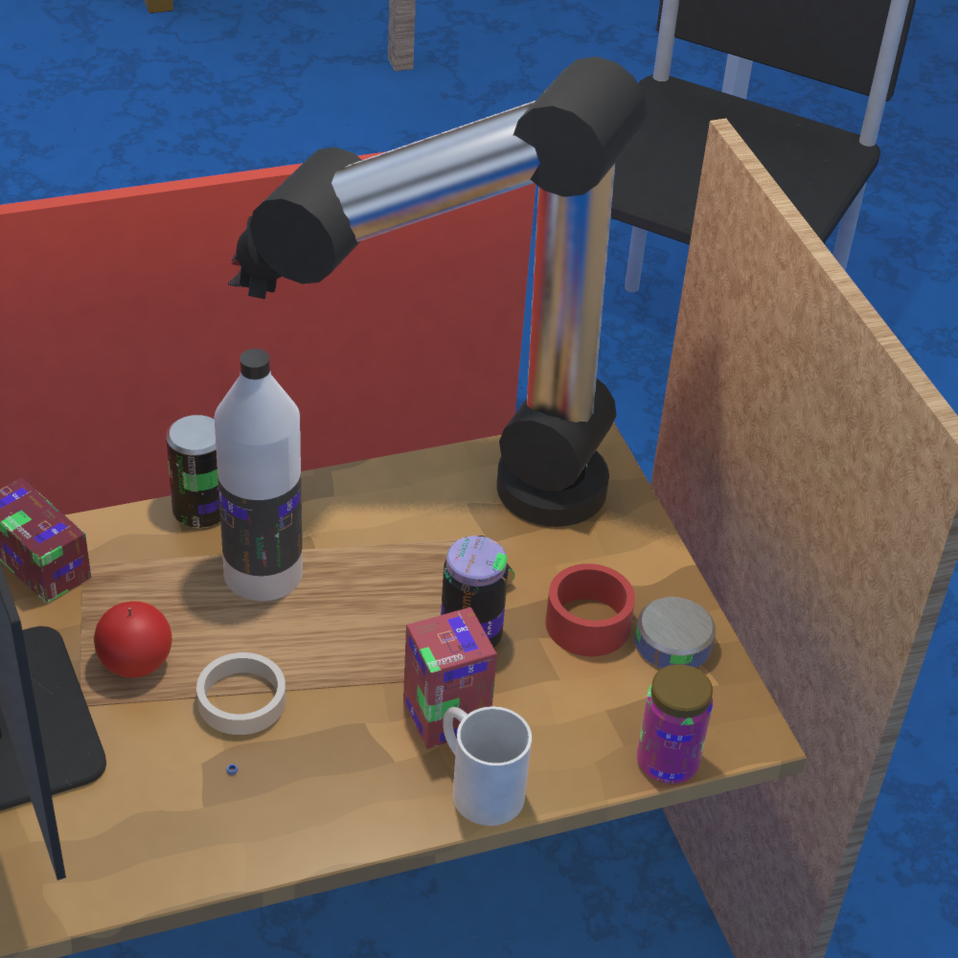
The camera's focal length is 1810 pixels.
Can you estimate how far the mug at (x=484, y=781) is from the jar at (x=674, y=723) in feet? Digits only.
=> 0.6
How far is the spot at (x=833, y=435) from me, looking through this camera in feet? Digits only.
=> 6.1
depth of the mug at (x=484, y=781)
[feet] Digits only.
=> 5.8
